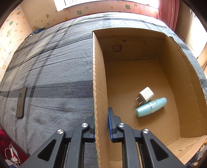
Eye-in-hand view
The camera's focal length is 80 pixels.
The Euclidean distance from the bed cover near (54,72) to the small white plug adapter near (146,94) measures 12 in.
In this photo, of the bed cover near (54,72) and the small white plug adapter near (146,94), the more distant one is the bed cover.
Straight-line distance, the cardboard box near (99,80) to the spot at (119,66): 6 in.
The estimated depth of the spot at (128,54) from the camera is 9 in.
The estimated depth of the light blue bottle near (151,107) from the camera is 6 in.
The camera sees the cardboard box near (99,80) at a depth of 4 in.
